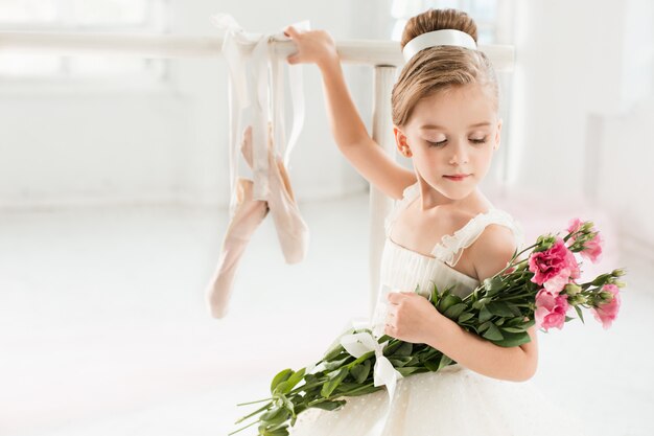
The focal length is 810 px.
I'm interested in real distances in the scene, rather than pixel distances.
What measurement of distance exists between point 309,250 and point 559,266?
257 cm

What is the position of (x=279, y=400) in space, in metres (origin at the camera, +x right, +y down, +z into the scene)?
(-0.06, 0.24, 1.06)

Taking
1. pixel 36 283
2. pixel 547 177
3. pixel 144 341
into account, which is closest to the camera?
pixel 144 341

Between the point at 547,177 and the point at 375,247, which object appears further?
the point at 547,177

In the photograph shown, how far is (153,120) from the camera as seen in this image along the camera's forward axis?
4.22 meters

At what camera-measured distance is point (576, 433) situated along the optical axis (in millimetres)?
1069

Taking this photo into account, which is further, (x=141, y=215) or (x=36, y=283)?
(x=141, y=215)

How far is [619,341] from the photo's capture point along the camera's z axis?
7.76 feet

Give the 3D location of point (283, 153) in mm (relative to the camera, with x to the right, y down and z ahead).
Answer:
(-66, -98, 1233)

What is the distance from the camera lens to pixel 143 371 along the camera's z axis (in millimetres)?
2152

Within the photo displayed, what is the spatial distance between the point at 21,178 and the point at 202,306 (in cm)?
177

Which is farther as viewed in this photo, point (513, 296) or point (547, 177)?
point (547, 177)

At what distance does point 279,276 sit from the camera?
3.11m

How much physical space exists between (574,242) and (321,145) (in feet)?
11.1

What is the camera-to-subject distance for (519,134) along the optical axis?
367cm

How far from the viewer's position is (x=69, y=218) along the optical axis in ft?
13.1

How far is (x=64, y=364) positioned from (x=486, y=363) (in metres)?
1.54

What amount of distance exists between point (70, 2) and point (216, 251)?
165 centimetres

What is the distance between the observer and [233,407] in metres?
1.81

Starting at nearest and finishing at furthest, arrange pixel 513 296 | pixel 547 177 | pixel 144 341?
pixel 513 296 < pixel 144 341 < pixel 547 177

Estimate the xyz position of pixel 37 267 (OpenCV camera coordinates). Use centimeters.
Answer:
(-114, 19, 321)

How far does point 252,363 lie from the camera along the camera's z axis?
2168mm

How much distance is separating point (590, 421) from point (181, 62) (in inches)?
113
